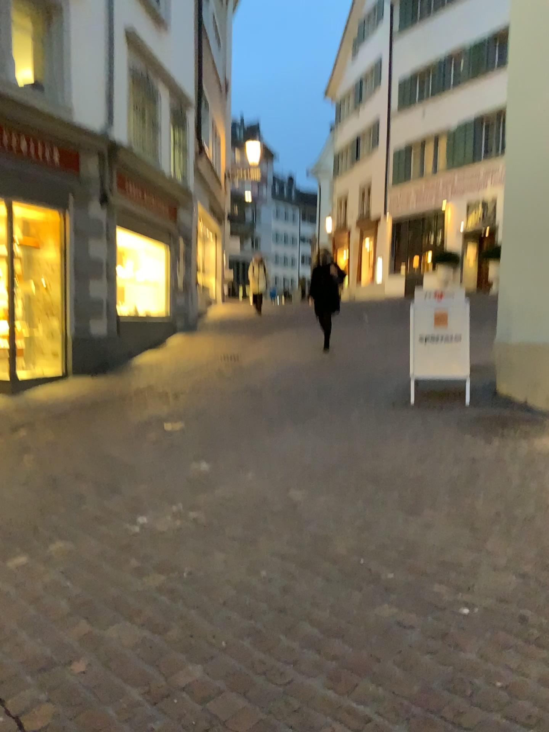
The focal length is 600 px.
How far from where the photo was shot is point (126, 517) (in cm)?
335

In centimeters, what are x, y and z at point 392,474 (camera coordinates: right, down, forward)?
(73, 72, 373)

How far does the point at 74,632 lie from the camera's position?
224cm

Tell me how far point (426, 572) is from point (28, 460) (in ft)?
10.3

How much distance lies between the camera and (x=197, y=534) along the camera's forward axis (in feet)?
9.98

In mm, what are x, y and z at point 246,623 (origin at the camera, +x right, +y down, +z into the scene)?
(-101, 981, 2232)

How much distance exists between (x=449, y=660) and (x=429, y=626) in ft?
0.58

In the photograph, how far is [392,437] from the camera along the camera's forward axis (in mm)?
4297

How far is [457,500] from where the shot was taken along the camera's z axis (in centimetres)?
329

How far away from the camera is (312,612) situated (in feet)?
7.43

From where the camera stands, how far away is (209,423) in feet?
15.9

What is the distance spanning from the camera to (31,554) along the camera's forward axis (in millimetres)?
2963

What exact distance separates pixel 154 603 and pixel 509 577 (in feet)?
4.70

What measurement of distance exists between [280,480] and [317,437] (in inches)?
28.5

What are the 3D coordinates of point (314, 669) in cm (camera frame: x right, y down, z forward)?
(13, 99, 193)

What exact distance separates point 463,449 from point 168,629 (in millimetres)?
2495

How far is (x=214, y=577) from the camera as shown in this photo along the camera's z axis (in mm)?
2596
